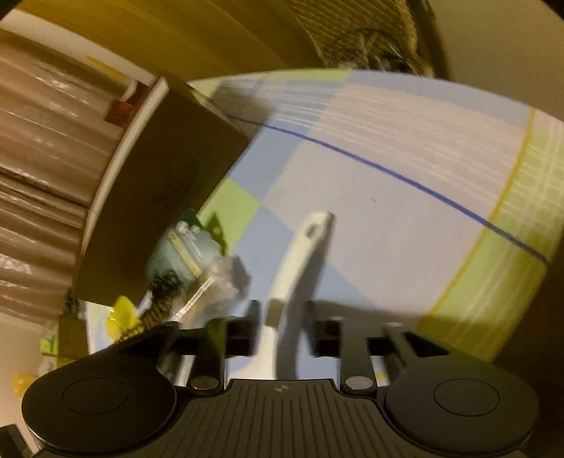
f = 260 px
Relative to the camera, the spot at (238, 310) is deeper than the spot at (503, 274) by 13 cm.
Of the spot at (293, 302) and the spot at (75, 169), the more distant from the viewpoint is the spot at (75, 169).
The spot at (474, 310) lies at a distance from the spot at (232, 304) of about 20 cm.
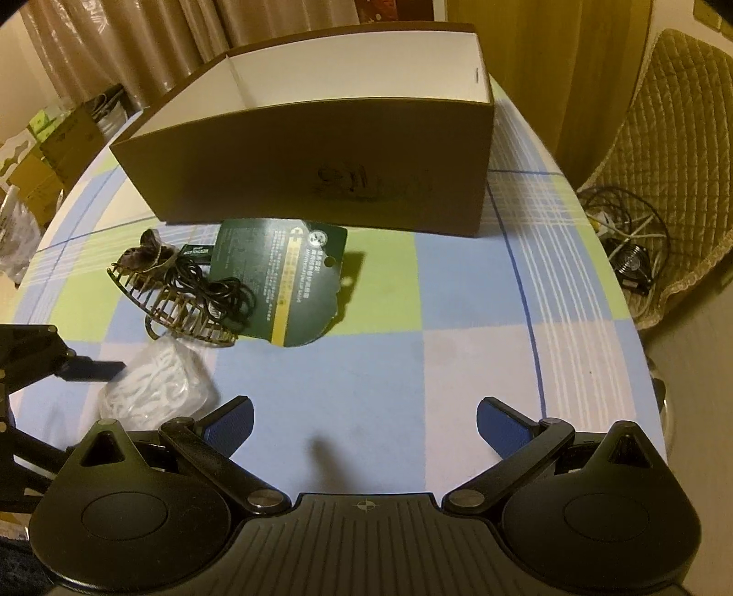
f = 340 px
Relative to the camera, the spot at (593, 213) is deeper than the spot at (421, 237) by 30 cm.
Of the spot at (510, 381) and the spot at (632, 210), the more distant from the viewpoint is the spot at (632, 210).
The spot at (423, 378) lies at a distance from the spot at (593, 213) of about 61 cm.
